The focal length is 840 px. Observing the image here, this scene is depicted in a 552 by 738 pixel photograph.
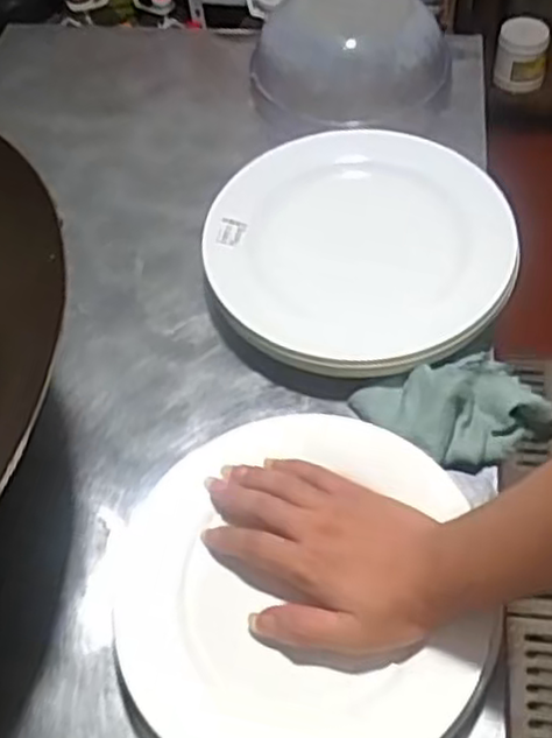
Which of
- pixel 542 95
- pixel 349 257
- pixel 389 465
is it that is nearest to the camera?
pixel 389 465

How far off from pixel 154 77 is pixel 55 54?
0.427 ft

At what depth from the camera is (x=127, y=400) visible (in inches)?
28.80

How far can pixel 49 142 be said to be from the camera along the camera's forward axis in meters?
0.900

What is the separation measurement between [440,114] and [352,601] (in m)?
0.559

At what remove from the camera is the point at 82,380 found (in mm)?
743

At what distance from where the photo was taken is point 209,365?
0.745 meters

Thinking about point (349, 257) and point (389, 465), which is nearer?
point (389, 465)

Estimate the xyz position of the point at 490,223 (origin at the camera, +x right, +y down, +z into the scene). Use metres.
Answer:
(0.198, -0.135, 0.753)

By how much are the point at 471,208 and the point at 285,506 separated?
35.7cm

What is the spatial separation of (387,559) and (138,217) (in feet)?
1.522

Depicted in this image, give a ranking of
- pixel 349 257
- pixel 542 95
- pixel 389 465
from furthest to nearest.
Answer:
pixel 542 95
pixel 349 257
pixel 389 465

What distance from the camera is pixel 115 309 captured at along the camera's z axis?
2.581 ft

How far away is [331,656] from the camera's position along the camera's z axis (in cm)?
55.5

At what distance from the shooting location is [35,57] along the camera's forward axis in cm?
99.7

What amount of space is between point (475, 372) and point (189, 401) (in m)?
0.240

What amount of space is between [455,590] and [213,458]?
21.1 cm

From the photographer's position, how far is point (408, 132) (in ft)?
2.750

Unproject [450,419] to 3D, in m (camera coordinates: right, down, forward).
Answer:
(0.135, 0.036, 0.649)

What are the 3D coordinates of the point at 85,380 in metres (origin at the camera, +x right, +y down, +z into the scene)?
(-0.163, 0.007, 0.744)

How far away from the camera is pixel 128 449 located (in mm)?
699

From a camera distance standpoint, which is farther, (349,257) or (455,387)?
(349,257)
